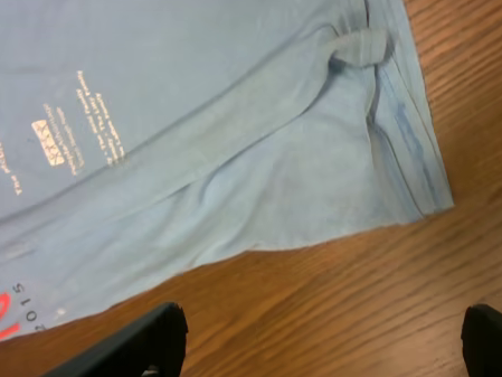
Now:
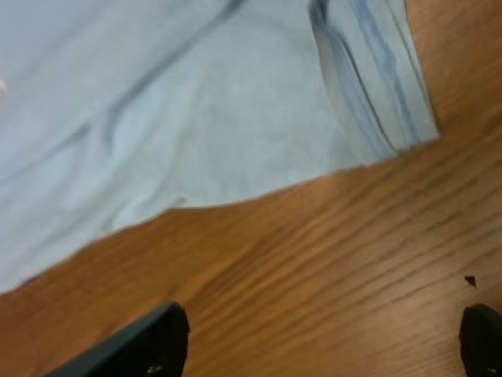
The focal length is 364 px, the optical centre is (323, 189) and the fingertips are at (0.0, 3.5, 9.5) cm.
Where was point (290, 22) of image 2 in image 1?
[348, 121]
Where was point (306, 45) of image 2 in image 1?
[360, 137]
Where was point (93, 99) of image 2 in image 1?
[198, 165]
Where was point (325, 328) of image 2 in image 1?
[361, 352]
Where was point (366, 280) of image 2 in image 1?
[396, 313]
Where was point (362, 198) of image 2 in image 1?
[396, 248]
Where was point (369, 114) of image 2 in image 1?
[405, 188]
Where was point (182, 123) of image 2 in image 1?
[261, 187]
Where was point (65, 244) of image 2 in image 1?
[155, 276]
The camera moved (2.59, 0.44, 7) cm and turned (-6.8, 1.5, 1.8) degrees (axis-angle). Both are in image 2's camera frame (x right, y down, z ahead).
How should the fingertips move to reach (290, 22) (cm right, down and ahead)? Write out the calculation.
In image 1: (348, 121)
Lens distortion: small
With the camera's turn undone = (348, 121) rotated by (6.8, -1.5, -1.8) degrees = (336, 75)
Shift in y = 75 - 22 = 53 px
Pixels from centre = 75 - 189 = -114 px
Depth = (focal length * move down - pixels from centre * move ahead) / shift = (364 * 0.44 - (-114) * 7) / 53 = (160.16 - (-798)) / 53 = 958.16 / 53 = 18.1 cm
Right of the camera = (x - centre x) * depth / focal length = (290 - 323) * 18.1 / 364 = -1.6 cm
Down from the camera = (y - centre y) * depth / focal length = (22 - 189) * 18.1 / 364 = -8.3 cm
Offset = (right, down, depth) - fingertips = (-1.6, -8.3, 18.1) - (0.0, 3.5, 9.5) = (-1.6, -11.8, 8.6) cm
Is that point where the fingertips would close? no
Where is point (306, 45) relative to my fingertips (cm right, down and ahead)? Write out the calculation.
In image 1: (360, 137)
Lens distortion: small
With the camera's turn undone = (360, 137) rotated by (6.8, -1.5, -1.8) degrees = (349, 91)
Shift in y = 91 - 45 = 46 px
Pixels from centre = 91 - 189 = -98 px
Depth = (focal length * move down - pixels from centre * move ahead) / shift = (364 * 0.44 - (-98) * 7) / 46 = (160.16 - (-686)) / 46 = 846.16 / 46 = 18.4 cm
Right of the camera = (x - centre x) * depth / focal length = (306 - 323) * 18.4 / 364 = -0.9 cm
Down from the camera = (y - centre y) * depth / focal length = (45 - 189) * 18.4 / 364 = -7.3 cm
Offset = (right, down, depth) - fingertips = (-0.9, -7.3, 18.4) - (0.0, 3.5, 9.5) = (-0.9, -10.8, 8.9) cm
Is that point where the fingertips would close? no
